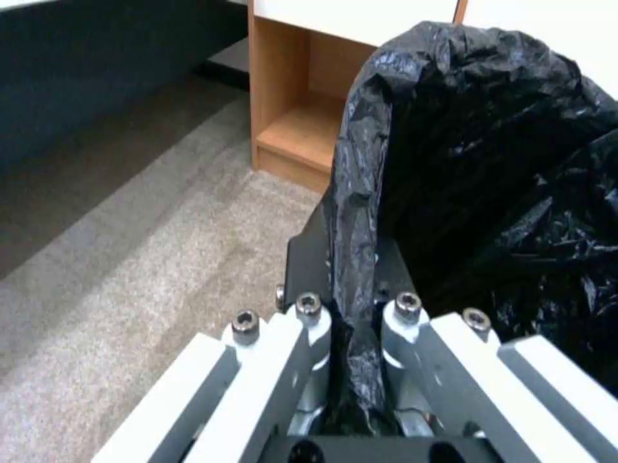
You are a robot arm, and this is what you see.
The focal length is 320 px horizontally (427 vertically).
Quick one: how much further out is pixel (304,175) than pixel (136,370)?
Pixel (304,175) sits 29.8 cm further back.
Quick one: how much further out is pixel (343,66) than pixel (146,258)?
Pixel (343,66) sits 30.5 cm further back.
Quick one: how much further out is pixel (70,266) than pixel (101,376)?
Pixel (70,266) sits 11.8 cm further back.
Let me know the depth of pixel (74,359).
Roughly 44.8 cm.
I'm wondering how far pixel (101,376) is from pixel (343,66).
Roughly 77.6 cm.
